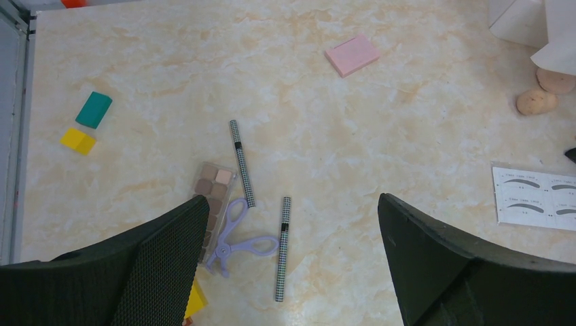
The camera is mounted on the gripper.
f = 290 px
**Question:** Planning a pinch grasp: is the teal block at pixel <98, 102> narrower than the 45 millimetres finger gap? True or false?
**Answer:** true

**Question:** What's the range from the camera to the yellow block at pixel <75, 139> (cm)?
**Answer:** about 38.4 centimetres

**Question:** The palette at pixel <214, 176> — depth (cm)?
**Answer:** about 40.2 centimetres

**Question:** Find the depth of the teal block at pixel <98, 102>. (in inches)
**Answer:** about 16.3 inches

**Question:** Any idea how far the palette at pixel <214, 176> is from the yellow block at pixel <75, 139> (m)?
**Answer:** about 0.189 metres

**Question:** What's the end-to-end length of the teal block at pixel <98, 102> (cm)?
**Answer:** about 5.1 centimetres

